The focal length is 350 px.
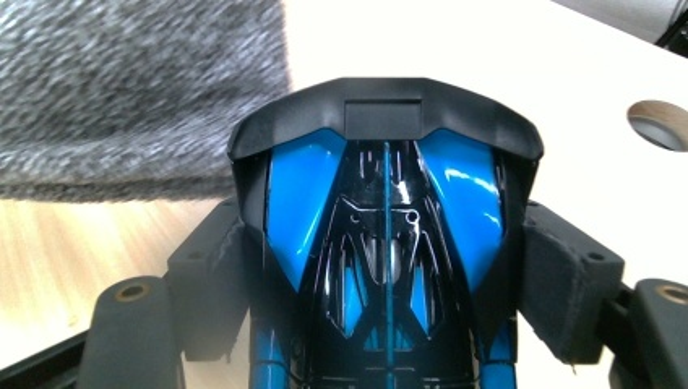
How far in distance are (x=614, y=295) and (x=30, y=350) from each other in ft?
0.804

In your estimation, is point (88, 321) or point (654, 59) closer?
point (88, 321)

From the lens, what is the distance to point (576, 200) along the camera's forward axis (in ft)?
0.703

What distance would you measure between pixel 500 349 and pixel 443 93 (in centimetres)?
5.3

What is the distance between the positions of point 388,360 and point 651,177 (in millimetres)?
243

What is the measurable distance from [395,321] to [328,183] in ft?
0.105

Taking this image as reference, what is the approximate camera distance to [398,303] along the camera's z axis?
0.233ft

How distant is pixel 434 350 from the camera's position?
70 mm

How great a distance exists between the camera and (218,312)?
2.48 inches

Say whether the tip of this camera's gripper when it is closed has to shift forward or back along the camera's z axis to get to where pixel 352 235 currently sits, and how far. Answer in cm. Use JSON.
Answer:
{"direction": "back", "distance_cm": 3.8}

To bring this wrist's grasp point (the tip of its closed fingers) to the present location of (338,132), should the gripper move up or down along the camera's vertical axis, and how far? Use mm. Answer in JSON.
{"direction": "up", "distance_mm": 20}

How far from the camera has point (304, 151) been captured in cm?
7.9

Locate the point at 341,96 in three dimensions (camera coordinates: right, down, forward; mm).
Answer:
(0, -21, 76)

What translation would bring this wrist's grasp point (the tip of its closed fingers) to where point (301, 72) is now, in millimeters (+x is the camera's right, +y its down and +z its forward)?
(-44, -107, 176)

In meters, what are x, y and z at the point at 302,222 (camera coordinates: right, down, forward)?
(-0.009, 0.006, 0.075)

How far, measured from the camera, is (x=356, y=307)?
71mm

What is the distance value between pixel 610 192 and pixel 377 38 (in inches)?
8.42

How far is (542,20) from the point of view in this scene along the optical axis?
1.042 ft

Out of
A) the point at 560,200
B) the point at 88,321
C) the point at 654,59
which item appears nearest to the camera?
the point at 88,321

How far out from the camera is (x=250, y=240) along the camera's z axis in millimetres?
74

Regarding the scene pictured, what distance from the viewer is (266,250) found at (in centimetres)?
7.3

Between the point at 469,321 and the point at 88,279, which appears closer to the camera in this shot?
the point at 469,321

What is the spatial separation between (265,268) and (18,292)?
20.9 centimetres

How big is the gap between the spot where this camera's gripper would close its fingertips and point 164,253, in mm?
148

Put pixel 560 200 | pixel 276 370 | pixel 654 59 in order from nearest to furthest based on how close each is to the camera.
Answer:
1. pixel 276 370
2. pixel 560 200
3. pixel 654 59

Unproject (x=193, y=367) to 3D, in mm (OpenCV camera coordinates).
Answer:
(-73, 84, 171)

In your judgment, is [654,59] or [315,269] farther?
[654,59]
